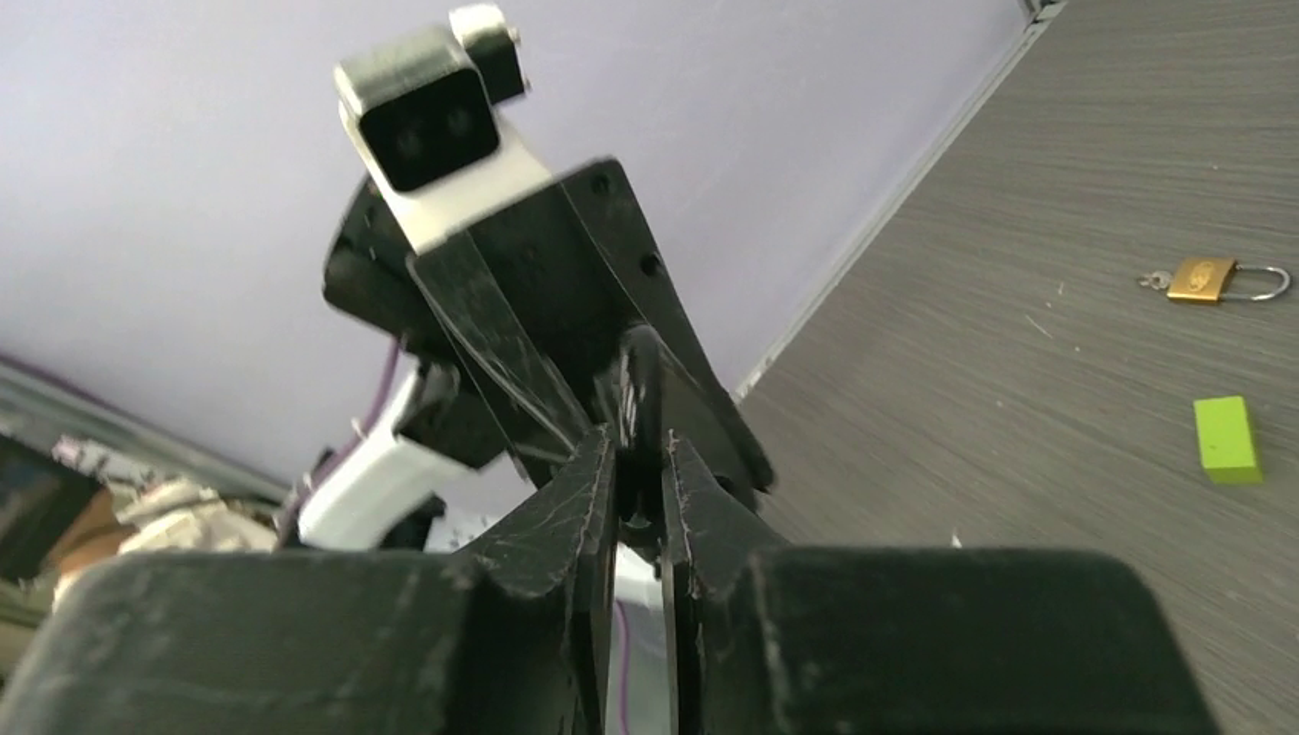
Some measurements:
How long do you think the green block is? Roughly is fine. 6 cm
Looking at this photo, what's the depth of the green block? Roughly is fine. 41 cm
